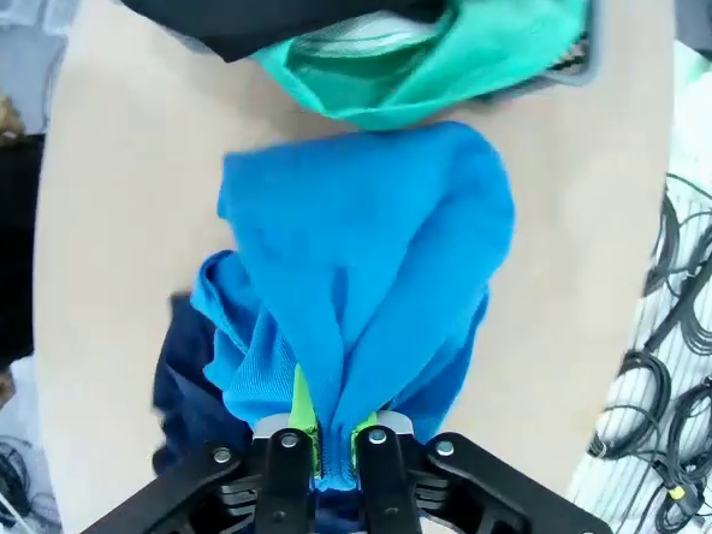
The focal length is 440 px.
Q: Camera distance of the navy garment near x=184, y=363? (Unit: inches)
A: 13.3 inches
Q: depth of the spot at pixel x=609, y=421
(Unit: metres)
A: 0.561 metres
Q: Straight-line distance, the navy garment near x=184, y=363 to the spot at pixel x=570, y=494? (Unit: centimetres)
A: 62.4 centimetres
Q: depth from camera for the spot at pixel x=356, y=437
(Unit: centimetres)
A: 11.0 centimetres
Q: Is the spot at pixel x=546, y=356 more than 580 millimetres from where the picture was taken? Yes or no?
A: no
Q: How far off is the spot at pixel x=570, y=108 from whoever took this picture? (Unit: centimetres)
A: 34.2 centimetres
